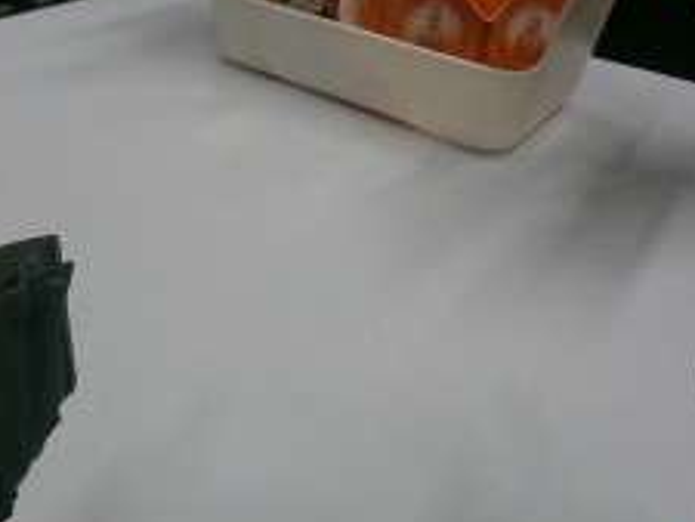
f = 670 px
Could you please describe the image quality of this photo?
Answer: Blurry and somewhat dim
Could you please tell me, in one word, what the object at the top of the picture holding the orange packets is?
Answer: Tray
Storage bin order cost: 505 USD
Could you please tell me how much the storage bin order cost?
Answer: The storage bin order cost 505 USD.
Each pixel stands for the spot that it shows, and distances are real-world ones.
Please give distance of pixel (211, 273) from pixel (125, 91). Tell me briefly.
Answer: The Euclidean distance from pixel (211, 273) to pixel (125, 91) measures 7.2 in.
How much distance separates the camera from the tray seen at (400, 72)? Answer in a sentence.
Answer: Along the camera's viewing axis, the tray seen at (400, 72) is 14.4 in out.
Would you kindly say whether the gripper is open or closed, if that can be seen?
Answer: Can't tell from this view
